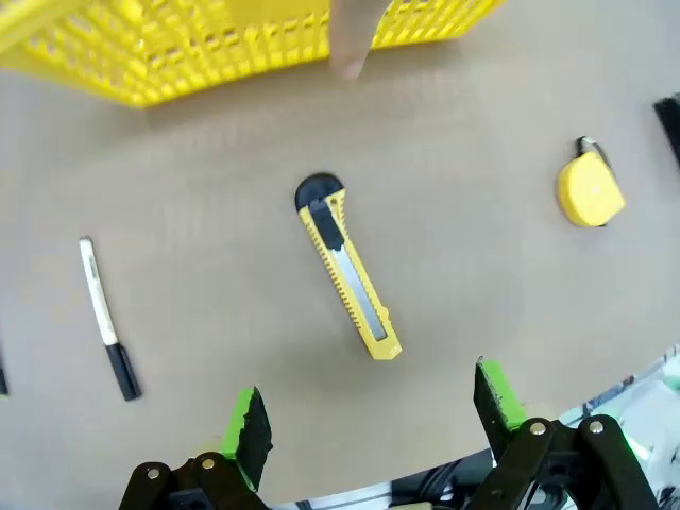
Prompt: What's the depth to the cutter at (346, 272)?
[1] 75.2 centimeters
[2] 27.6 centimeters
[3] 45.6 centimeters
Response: [2] 27.6 centimeters

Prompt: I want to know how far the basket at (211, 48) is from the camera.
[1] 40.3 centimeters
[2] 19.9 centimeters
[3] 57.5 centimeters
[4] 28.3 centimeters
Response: [2] 19.9 centimeters

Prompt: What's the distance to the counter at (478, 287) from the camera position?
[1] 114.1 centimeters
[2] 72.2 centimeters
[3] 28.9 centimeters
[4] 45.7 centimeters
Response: [3] 28.9 centimeters

